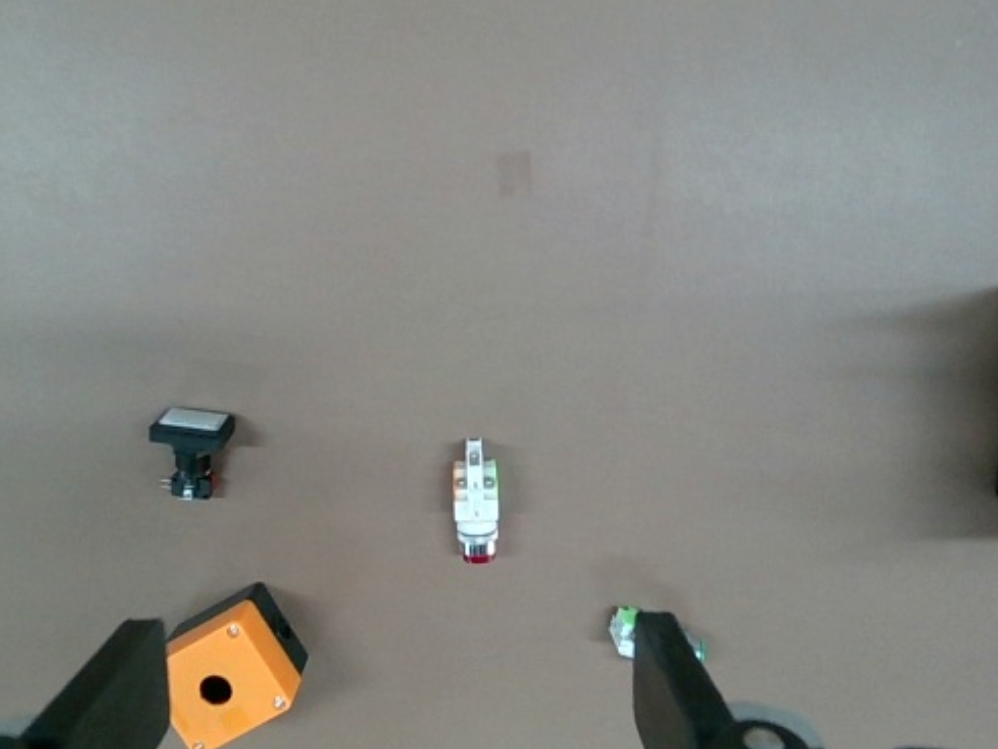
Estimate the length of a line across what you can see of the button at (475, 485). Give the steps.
Real span ≈ 8.4 cm
Endpoints: (475, 439), (475, 562)
Span in pixels = 562 - 439 = 123 px
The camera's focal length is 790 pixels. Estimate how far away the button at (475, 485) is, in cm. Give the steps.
Depth = focal length · real span / span in pixels = 790 · 8.4 / 123 = 54.0 cm
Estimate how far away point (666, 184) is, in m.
0.537
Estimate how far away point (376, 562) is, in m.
0.573
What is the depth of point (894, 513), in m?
0.566
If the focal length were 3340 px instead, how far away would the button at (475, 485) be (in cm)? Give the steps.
Depth = focal length · real span / span in pixels = 3340 · 8.4 / 123 = 228.1 cm
